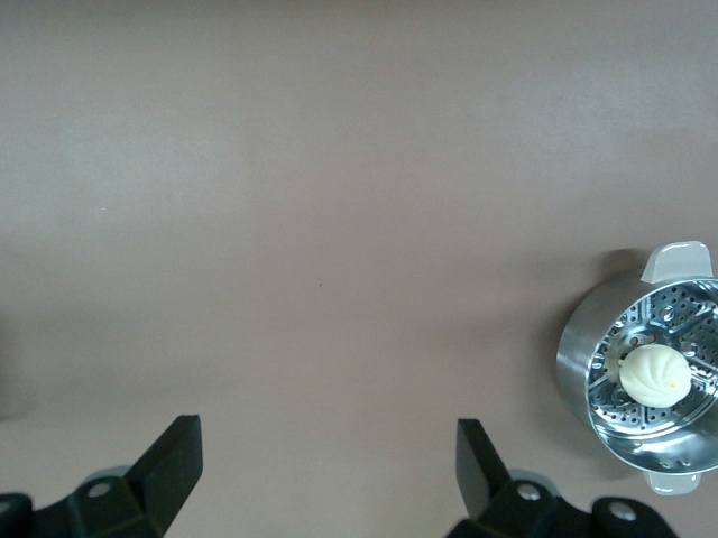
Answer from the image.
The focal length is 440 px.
the perforated steel steamer bowl seen at 645,381 observed depth ... 525 mm
depth of pixel 135,214 ... 524 mm
pixel 255,61 depth estimate ... 495 mm
depth at pixel 443,250 ... 537 mm
Distance (the perforated steel steamer bowl seen at 645,381, pixel 76,146) ... 741 mm
range to pixel 62,123 ... 504 mm
pixel 549,325 range from camera ... 556 mm
